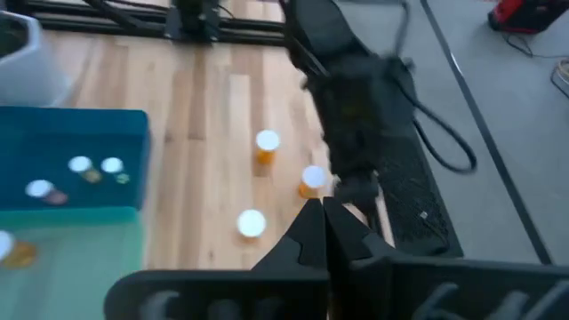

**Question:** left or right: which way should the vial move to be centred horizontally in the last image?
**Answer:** right

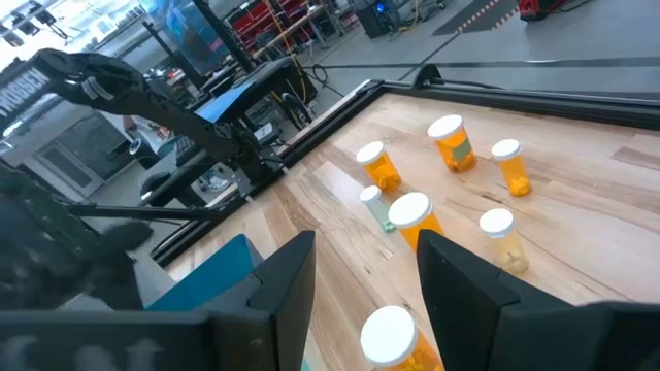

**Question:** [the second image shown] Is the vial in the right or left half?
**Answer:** right

